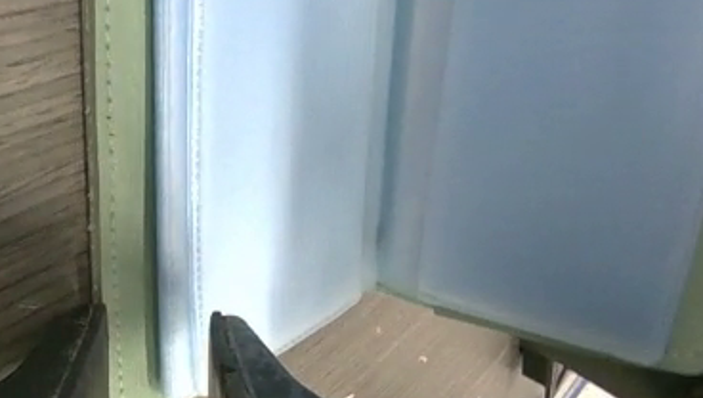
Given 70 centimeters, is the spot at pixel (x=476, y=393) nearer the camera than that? Yep
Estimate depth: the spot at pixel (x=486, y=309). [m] 0.197
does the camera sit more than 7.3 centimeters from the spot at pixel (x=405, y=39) Yep
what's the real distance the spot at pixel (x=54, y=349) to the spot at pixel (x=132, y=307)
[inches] 1.5
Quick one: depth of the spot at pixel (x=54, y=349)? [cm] 10.9
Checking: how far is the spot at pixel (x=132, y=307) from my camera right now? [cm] 14.7
